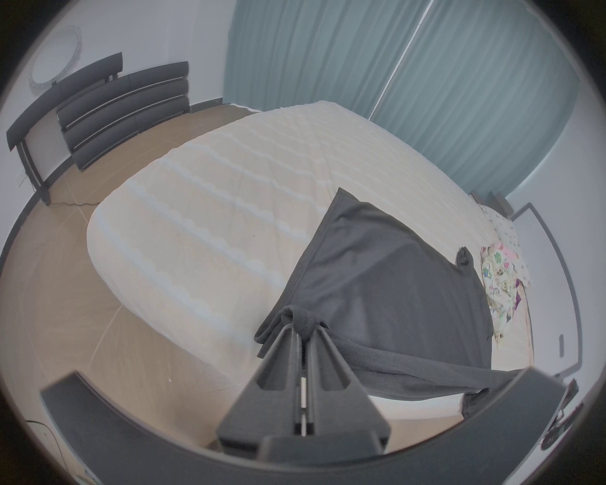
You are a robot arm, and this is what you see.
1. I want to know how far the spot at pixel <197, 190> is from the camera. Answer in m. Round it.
0.23 m
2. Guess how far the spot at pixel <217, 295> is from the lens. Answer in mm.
167 mm
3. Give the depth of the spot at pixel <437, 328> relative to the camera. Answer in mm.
205 mm
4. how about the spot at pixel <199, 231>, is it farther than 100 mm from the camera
yes
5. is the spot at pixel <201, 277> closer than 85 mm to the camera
no
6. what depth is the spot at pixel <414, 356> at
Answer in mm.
170 mm
